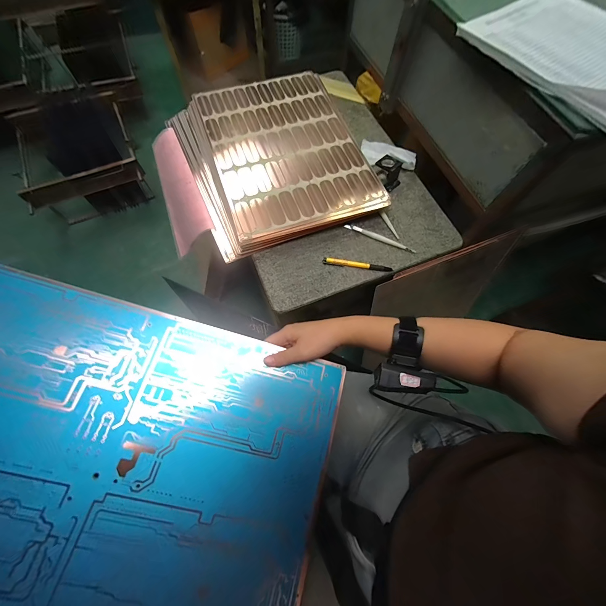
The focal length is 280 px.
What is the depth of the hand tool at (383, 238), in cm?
55.5
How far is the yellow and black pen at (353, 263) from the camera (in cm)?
53.4
